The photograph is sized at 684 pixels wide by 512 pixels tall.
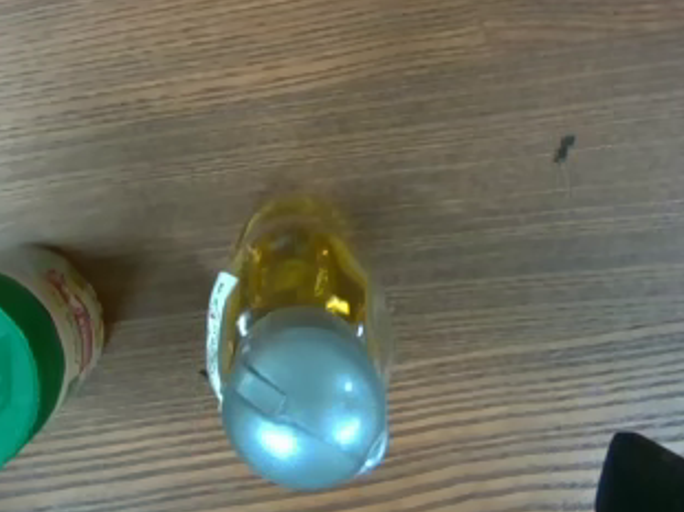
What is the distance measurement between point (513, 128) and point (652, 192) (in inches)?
2.43

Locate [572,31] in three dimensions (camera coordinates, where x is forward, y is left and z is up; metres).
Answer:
(0.292, -0.092, 0.090)

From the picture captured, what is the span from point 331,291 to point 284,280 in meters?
0.011

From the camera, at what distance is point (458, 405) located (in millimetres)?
310

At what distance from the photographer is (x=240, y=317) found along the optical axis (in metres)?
0.154

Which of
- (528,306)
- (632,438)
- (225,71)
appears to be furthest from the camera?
(528,306)

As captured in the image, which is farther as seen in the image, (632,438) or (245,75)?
(245,75)

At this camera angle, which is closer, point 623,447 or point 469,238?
point 623,447

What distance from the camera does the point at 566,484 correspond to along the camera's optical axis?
1.046 ft

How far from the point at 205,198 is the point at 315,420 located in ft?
0.566

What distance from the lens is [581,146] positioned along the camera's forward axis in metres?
0.299

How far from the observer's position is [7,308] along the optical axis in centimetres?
21.0

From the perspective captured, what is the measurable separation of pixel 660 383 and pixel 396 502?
0.393 ft

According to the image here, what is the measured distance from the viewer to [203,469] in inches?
12.04

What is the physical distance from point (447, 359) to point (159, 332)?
4.74 inches

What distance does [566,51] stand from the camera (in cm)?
29.3

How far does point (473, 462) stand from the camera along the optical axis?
12.37 inches

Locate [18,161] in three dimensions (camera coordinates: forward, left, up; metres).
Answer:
(0.281, 0.135, 0.039)

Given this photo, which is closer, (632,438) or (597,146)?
(632,438)

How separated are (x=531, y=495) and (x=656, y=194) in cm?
13.5

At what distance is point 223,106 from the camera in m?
0.285

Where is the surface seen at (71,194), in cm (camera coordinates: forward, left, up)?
(28.5, 11.3, 2.5)

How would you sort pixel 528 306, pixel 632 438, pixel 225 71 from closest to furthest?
pixel 632 438, pixel 225 71, pixel 528 306
